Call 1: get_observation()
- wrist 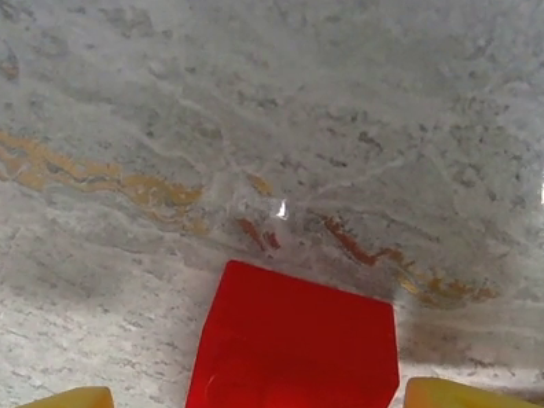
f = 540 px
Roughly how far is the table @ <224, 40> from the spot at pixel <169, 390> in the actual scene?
Roughly 7.7 centimeters.
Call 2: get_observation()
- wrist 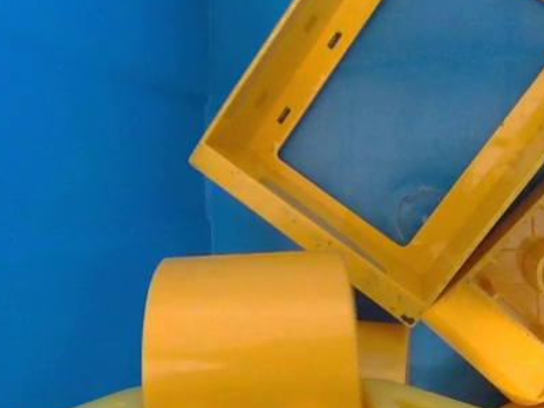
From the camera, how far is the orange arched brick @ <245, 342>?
Roughly 7.5 centimeters.
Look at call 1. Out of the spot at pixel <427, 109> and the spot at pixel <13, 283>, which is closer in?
The spot at pixel <427, 109>.
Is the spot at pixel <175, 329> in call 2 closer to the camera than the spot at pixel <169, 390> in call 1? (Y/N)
Y.
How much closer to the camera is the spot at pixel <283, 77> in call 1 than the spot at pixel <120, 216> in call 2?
5.0 centimeters.
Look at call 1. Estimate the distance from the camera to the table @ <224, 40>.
Roughly 8.0 centimeters.
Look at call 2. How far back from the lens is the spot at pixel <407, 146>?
Roughly 14.4 centimeters.
